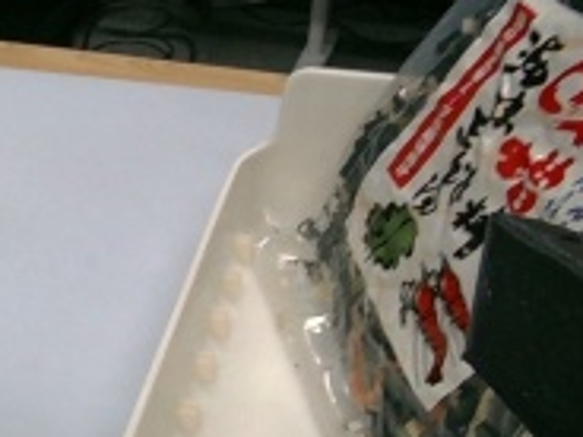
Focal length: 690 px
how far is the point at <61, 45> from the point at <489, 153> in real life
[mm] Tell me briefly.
About 1682 millimeters apart.
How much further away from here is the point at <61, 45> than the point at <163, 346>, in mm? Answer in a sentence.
The point at <61, 45> is 1481 millimeters farther back.
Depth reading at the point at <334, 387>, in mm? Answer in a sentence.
It's 289 millimeters away.
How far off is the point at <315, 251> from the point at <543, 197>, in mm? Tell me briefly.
Somewhere around 122 millimeters.
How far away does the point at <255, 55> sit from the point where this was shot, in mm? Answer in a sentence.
It's about 1763 millimeters away.
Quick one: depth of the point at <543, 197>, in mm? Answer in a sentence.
The point at <543, 197> sits about 225 millimeters away.
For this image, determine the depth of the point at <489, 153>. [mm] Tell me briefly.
Close to 247 millimeters.
